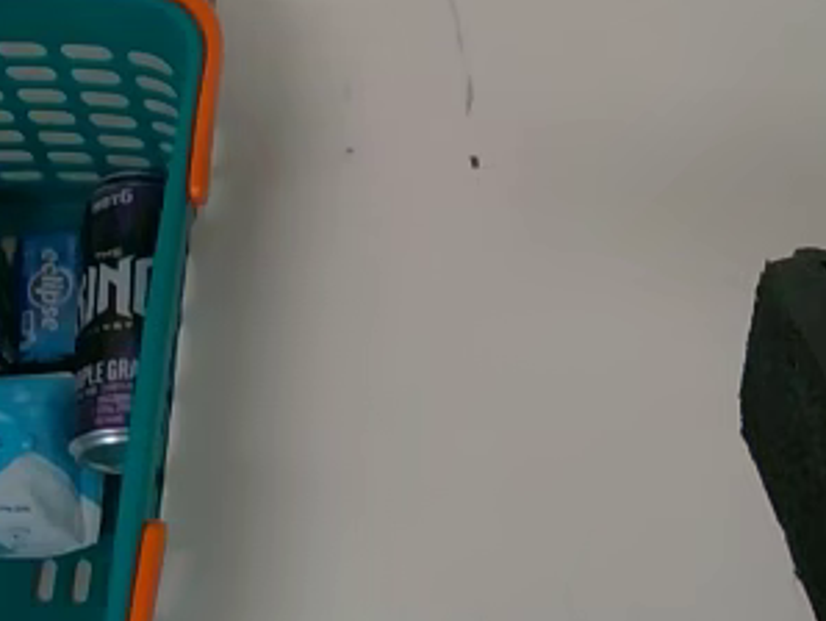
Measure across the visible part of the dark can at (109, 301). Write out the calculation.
Physical size ≈ 15.8 cm
Opposite edges: (84, 465), (129, 172)
Size in pixels = √((129 - 84)² + (465 - 172)²) = 296 px
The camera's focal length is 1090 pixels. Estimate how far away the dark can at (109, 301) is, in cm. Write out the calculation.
Depth = focal length · physical size / size in pixels = 1090 · 15.8 / 296 = 58.2 cm
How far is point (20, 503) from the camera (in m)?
0.52
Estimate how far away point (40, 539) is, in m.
0.53
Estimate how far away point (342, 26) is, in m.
0.54
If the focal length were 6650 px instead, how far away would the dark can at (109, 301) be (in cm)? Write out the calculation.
Depth = focal length · physical size / size in pixels = 6650 · 15.8 / 296 = 355.0 cm
